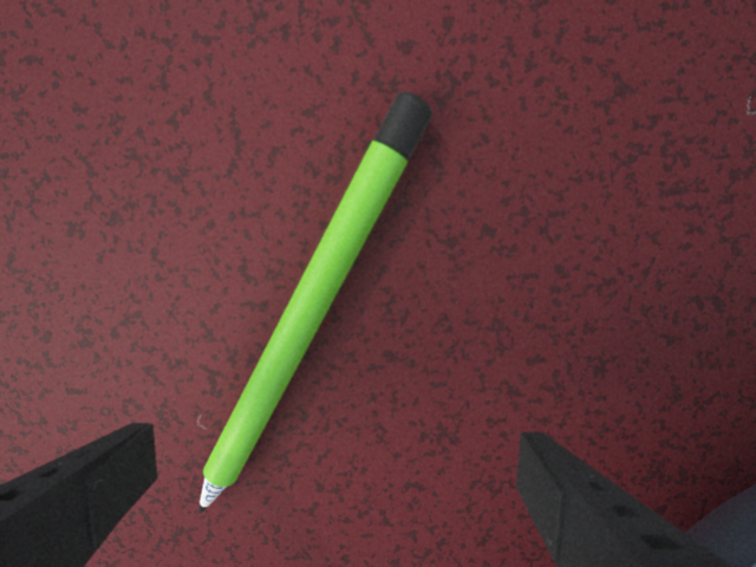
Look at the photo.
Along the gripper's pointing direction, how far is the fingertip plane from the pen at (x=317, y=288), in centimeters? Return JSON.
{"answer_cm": 1.3}
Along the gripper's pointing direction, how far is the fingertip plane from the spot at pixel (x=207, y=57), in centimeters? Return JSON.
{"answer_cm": 2.1}
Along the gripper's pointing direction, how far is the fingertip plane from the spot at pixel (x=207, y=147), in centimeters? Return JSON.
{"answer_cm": 2.2}
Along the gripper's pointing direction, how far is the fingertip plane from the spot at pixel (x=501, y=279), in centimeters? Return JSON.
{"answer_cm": 2.2}
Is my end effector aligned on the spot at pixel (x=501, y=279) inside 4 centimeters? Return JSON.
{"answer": false}
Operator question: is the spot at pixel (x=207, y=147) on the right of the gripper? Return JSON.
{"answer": false}
